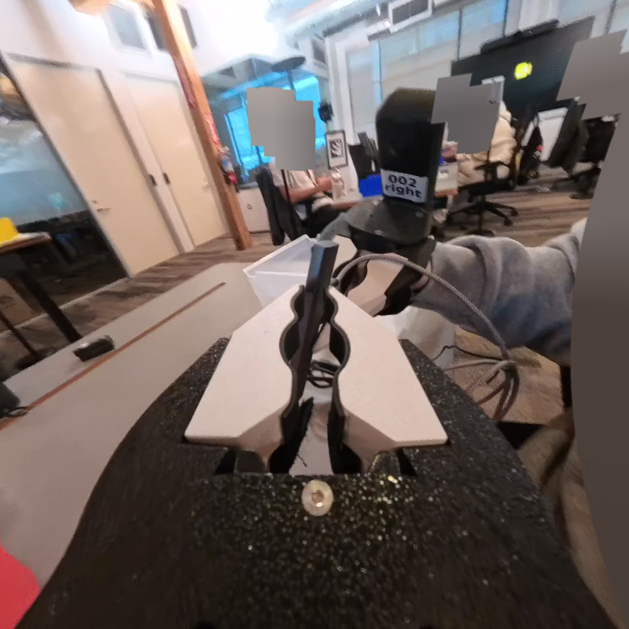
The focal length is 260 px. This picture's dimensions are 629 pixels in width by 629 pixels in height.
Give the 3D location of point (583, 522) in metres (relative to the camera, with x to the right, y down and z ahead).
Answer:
(0.216, 0.167, 0.211)

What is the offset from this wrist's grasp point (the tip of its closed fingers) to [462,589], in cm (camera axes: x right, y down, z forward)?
(2.2, 5.7, -11.2)

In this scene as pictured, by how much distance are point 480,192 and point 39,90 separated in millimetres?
4809

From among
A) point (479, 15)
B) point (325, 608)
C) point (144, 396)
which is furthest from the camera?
point (479, 15)

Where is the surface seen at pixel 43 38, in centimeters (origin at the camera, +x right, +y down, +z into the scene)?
(-290.3, -296.3, 283.0)

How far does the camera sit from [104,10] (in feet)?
10.69

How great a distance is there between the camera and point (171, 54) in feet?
9.48

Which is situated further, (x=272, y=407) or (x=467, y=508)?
(x=272, y=407)

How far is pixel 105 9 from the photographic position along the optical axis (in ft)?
10.71

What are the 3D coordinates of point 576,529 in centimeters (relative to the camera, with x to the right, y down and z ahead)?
(20.9, 17.2, 21.1)

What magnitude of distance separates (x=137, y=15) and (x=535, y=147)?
5231mm

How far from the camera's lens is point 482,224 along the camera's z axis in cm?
291.3

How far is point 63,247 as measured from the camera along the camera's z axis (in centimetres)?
313.6

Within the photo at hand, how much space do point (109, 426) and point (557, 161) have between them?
15.872 ft

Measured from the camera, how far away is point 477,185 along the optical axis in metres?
2.64

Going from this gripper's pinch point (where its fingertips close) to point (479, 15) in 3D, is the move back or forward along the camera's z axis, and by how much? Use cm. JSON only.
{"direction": "forward", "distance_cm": 457.7}

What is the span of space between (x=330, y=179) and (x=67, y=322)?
212.6 cm

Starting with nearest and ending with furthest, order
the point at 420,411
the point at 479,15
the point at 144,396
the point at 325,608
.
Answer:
the point at 325,608 < the point at 420,411 < the point at 144,396 < the point at 479,15

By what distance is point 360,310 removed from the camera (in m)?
0.11

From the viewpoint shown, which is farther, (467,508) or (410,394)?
(410,394)

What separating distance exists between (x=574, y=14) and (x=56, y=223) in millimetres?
8064

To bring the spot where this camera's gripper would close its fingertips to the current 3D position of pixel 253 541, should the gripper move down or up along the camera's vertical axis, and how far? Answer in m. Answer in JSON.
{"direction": "down", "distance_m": 0.053}

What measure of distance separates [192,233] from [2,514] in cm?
498.9

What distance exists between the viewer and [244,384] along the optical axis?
7.7cm

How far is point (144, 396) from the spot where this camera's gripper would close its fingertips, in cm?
37.4

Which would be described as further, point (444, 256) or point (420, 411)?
point (444, 256)

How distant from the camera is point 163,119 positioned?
403.8 centimetres
